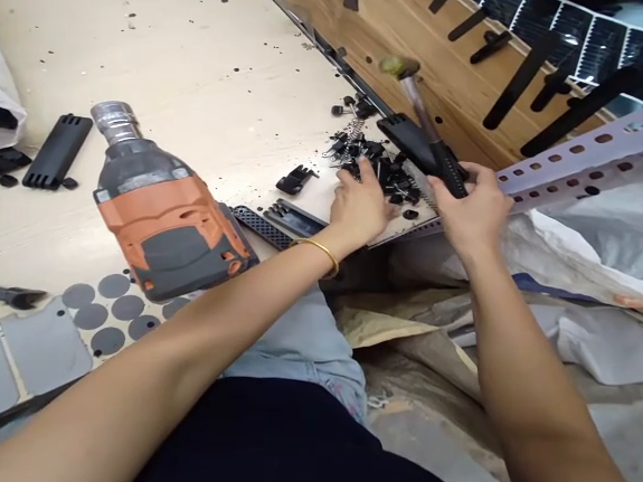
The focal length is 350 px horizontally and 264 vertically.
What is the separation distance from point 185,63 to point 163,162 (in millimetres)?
384

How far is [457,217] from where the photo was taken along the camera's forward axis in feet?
1.140

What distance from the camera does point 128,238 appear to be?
19.1cm

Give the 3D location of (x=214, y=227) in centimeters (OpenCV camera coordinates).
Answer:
(-6.2, -1.1, 20.2)

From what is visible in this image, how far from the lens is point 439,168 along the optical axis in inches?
14.07

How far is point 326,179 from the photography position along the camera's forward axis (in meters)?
0.450

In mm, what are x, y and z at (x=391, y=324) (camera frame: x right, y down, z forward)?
(100, 154, 567)

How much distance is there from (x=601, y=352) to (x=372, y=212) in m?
0.602

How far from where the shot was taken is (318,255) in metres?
0.318

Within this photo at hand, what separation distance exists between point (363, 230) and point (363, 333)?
11.31 inches

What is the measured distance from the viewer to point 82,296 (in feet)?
1.306

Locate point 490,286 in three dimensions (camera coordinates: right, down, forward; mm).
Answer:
(150, 50, 344)

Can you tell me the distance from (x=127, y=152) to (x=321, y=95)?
35.8 cm

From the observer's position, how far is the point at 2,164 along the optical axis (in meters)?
0.373

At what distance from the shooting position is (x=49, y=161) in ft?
1.245

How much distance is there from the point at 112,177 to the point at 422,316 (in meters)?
0.662

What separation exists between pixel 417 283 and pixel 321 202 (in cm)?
59.0

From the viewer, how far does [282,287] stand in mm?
296
